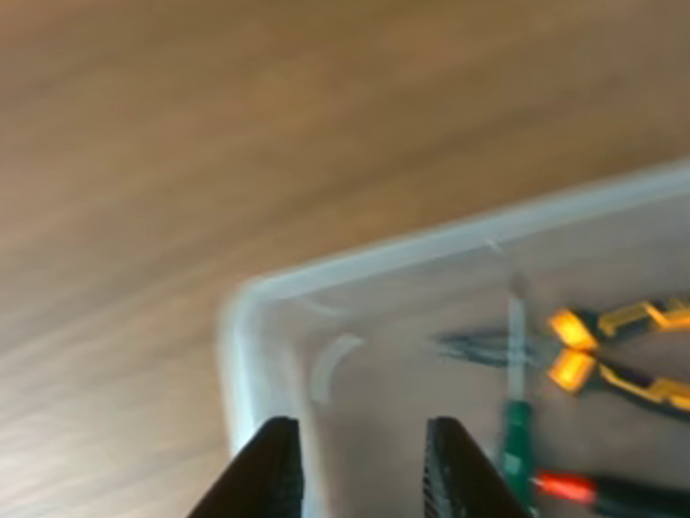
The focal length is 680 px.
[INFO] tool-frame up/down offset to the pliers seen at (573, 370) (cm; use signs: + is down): 15
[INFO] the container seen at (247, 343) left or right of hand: left
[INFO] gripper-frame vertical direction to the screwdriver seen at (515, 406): down
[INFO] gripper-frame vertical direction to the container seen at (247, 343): down
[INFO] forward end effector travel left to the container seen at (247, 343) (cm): 14
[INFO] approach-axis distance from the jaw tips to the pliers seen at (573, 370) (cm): 20
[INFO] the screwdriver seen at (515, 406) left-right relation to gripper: right
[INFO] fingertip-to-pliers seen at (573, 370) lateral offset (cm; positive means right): 10
